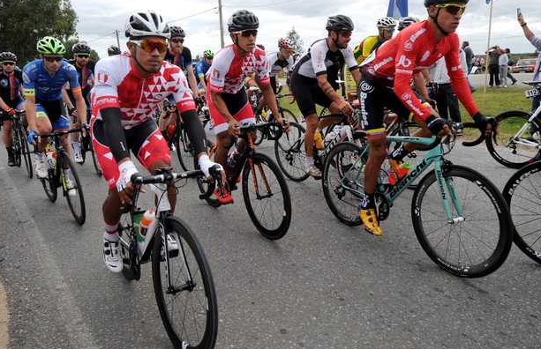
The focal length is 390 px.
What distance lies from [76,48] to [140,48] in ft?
19.4

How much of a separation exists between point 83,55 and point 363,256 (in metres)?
6.95

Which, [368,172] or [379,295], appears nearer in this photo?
[379,295]

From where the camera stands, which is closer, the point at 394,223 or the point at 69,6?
the point at 394,223

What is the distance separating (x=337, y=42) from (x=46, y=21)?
44579 mm

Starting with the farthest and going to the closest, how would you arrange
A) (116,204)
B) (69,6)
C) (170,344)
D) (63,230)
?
(69,6) → (63,230) → (116,204) → (170,344)

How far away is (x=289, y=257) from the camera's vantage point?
12.2ft

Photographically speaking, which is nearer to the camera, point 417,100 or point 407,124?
point 417,100

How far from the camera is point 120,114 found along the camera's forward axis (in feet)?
9.31

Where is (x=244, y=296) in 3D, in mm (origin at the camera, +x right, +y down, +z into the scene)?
(-210, 966, 3112)

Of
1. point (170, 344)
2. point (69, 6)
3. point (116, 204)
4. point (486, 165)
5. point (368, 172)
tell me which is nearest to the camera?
point (170, 344)

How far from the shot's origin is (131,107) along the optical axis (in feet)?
10.6

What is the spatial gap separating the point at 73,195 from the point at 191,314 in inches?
126

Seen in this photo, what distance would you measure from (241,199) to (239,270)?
2.04m

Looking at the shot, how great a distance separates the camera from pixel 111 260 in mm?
3422

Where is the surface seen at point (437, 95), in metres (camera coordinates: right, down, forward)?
(3.59, -1.70, 8.36)

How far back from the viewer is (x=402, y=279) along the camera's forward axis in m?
3.23

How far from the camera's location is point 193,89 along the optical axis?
8150 millimetres

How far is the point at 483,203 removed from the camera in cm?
315

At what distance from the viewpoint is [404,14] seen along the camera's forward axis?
46.1ft

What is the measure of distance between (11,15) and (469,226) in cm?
4866

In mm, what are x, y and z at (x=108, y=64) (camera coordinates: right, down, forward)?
(-1232, -838, 2965)

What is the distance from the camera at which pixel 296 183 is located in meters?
6.14
